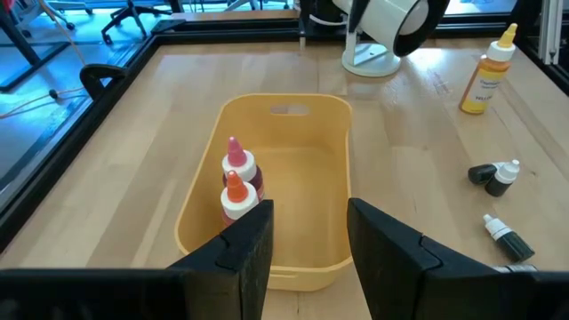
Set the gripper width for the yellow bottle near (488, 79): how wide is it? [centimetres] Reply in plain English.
The physical width of the yellow bottle near (488, 79) comes out to 3.6 cm.
